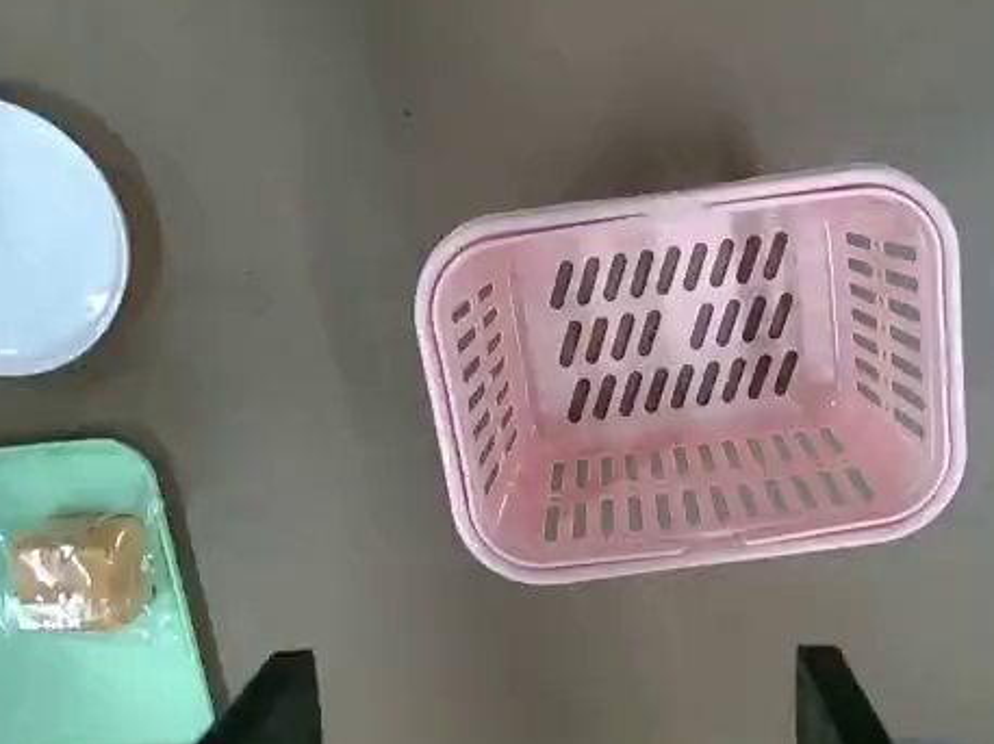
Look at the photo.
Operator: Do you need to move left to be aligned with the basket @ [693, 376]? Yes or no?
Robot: no
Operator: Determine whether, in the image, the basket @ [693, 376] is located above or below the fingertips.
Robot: above
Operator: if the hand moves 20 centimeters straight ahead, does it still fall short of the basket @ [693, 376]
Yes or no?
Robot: yes
